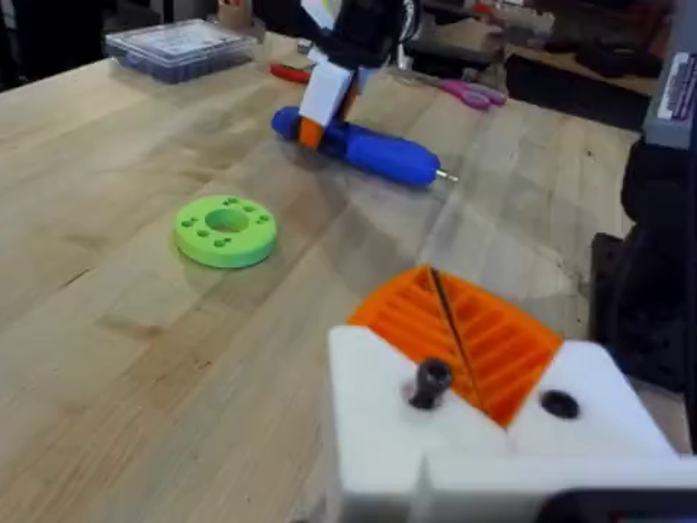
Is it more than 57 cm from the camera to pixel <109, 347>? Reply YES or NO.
NO
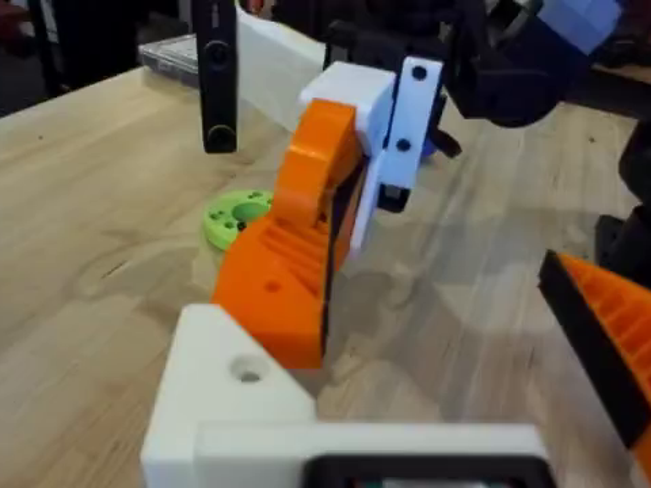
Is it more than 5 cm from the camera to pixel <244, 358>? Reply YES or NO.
YES
